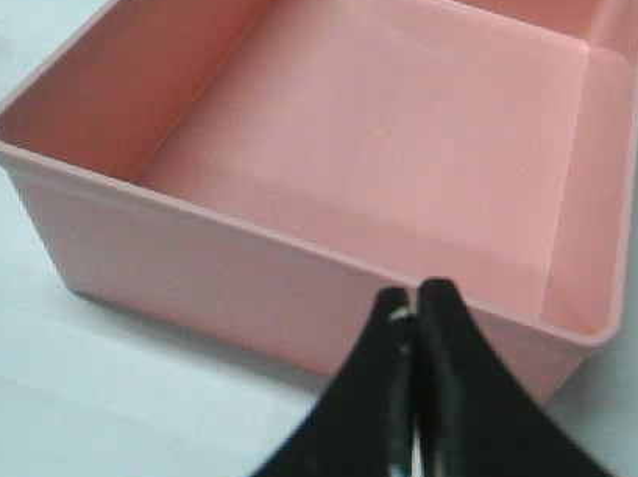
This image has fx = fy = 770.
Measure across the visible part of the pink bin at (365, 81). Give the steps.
Actual span ~ 23.8 cm
Edge pixels: (81, 28), (632, 184)
Apparent span = sqrt((632 - 81)**2 + (184 - 28)**2) = 573 px
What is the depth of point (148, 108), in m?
0.390
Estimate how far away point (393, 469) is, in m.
0.069
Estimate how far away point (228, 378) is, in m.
0.331
